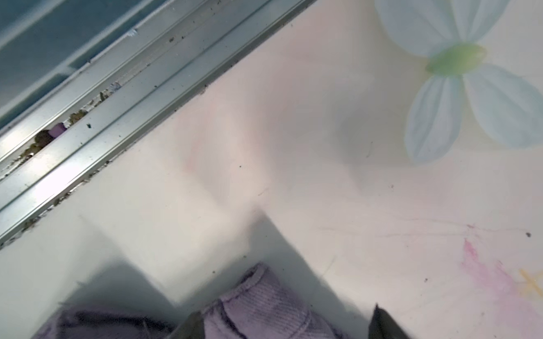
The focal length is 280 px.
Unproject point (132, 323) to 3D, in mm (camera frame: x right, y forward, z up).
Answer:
(-62, 130, -64)

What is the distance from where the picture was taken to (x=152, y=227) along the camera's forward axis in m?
0.13

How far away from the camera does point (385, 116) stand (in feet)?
0.44

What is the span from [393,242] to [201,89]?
4.70 inches

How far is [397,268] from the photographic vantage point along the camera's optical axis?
0.14 metres

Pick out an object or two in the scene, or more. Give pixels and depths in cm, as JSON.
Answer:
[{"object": "metal rail", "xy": [81, 132], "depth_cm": 17.2}]

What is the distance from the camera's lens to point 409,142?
0.14 metres

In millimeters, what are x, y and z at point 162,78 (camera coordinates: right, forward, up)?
(-65, 169, 51)

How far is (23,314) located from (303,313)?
129 mm

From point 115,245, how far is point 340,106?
0.401 ft

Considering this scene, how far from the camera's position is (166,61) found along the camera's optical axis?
0.17 m

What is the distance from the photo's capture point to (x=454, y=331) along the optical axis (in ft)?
0.49

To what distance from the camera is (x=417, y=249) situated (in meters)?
0.14

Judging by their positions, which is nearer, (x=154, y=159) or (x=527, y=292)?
(x=154, y=159)

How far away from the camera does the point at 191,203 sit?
133mm

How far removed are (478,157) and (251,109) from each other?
12.0 centimetres
